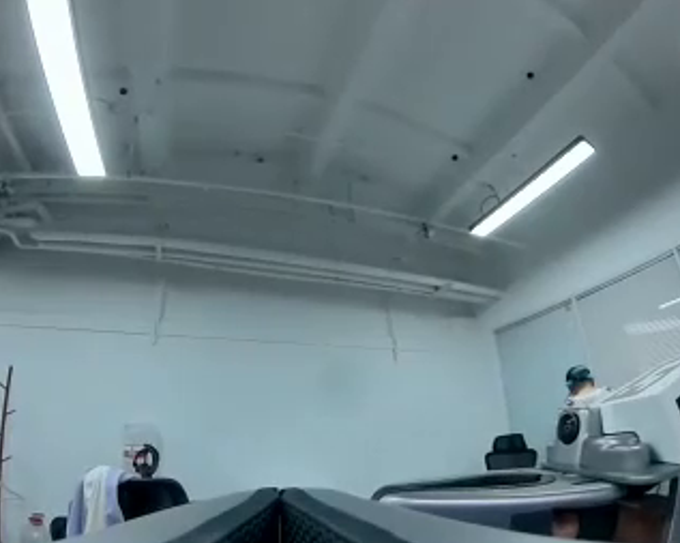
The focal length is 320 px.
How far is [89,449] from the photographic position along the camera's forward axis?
1.810 m

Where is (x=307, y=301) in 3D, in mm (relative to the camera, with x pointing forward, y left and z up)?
(3299, 324, -303)

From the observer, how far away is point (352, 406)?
9.626ft

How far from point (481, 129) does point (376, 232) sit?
5.098ft

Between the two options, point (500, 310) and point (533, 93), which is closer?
point (533, 93)

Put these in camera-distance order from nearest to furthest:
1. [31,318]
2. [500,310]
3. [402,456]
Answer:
1. [31,318]
2. [402,456]
3. [500,310]

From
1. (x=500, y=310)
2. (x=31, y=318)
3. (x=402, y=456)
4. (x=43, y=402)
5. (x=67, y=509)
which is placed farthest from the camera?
(x=500, y=310)

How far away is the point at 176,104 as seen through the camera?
2314mm

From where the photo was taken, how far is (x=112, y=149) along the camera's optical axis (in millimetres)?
2440

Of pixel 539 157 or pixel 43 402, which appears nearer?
pixel 43 402

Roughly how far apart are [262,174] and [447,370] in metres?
2.892

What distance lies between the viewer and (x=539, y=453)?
2858 mm

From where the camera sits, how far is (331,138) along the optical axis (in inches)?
111.23

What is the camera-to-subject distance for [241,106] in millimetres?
2503

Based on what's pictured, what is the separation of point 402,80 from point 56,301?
138.41 inches

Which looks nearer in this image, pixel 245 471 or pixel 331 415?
pixel 245 471

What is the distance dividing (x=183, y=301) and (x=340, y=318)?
1.584 m

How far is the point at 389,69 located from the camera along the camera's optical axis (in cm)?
244.2

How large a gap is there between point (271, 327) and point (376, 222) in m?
1.506

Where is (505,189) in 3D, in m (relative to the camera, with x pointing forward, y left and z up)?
(3.409, -1.754, 0.890)

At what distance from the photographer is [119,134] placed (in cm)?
233.6

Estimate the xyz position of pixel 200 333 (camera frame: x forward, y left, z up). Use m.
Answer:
(2.682, 1.245, -0.540)

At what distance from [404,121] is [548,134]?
4.305 ft
